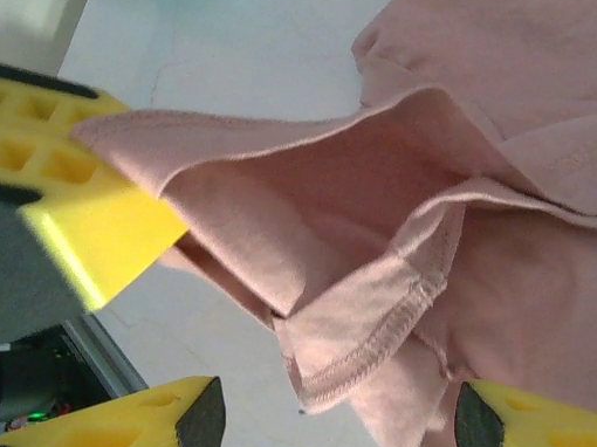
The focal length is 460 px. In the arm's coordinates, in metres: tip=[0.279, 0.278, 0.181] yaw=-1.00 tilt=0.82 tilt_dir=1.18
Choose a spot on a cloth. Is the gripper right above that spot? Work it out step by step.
Cloth: pixel (501, 224)
Where the gripper would land: (431, 373)
Error right in the image ≈ 0.012 m
Error up in the image ≈ 0.054 m
Image right, in the arm's axes = (cos(yaw), sin(yaw)) = (cos(-1.00), sin(-1.00)) = (0.540, -0.841)
Image up, in the arm's axes = (-sin(yaw), cos(yaw)) = (0.841, 0.540)
Move = error right × image right + error up × image up = 0.012 × (0.540, -0.841) + 0.054 × (0.841, 0.540) = (0.052, 0.019) m
New position = tip + move = (0.279, 0.278) + (0.052, 0.019) = (0.331, 0.297) m
Length of the move = √(0.052² + 0.019²) = 0.055 m
Lined up (within 0.02 m)? 0.055 ≥ 0.02, so no
